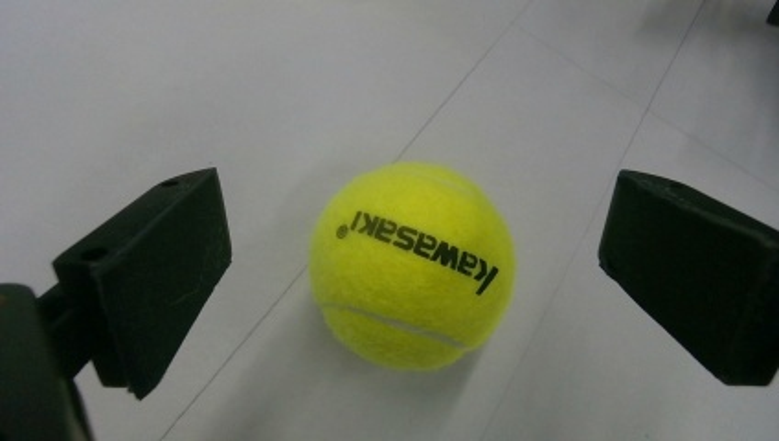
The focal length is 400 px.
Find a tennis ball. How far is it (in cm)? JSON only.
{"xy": [412, 261], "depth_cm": 10.2}
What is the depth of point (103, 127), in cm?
16.6
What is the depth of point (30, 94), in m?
0.166
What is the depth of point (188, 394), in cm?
13.2
